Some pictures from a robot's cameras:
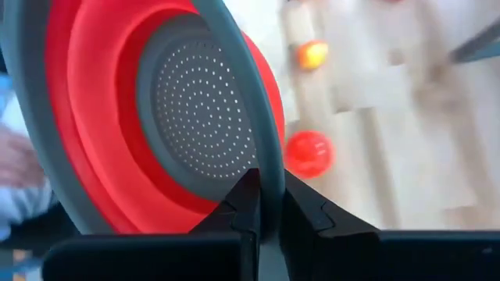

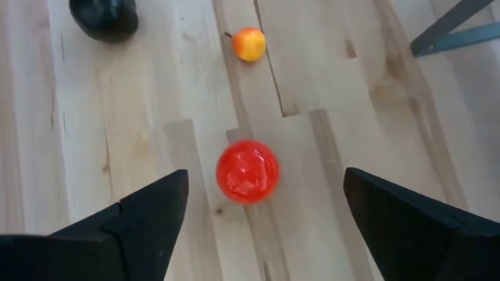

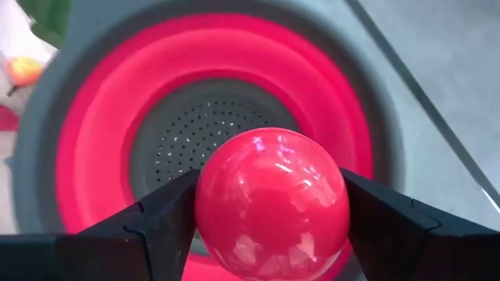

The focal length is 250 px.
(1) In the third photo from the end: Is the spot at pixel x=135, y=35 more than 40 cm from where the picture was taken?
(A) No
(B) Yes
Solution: (A)
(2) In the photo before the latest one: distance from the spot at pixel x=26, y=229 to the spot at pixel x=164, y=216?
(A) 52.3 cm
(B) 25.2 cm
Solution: (B)
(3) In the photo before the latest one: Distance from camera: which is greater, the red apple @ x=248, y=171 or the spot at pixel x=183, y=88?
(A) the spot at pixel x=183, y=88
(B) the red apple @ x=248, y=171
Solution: (A)
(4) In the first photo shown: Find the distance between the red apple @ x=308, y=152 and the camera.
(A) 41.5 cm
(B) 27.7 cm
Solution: (B)
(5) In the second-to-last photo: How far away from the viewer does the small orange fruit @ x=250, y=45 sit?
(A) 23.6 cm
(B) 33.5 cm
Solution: (A)
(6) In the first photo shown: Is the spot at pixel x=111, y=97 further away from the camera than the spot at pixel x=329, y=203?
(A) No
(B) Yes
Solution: (B)
